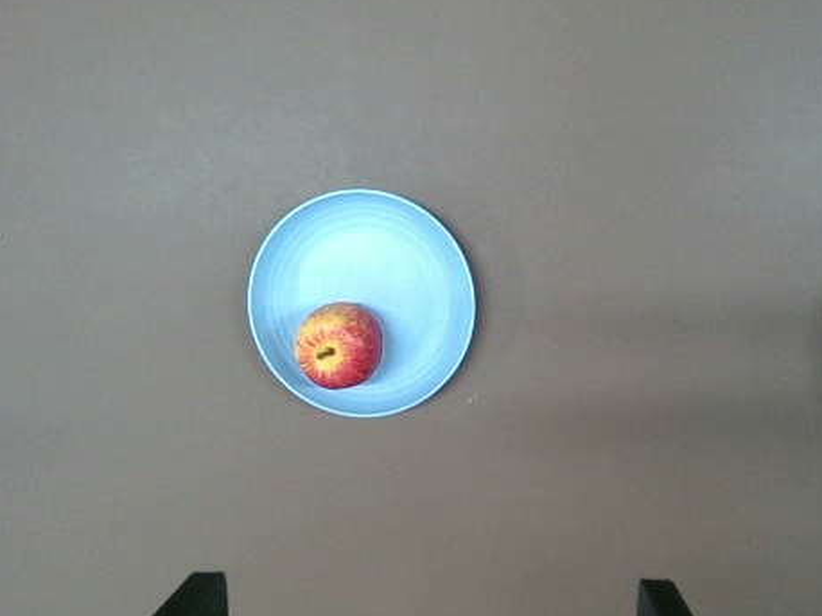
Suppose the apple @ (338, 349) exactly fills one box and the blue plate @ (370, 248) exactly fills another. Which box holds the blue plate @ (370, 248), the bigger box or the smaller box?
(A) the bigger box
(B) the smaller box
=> (A) the bigger box
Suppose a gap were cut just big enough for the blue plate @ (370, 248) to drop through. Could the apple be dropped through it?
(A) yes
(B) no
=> (A) yes
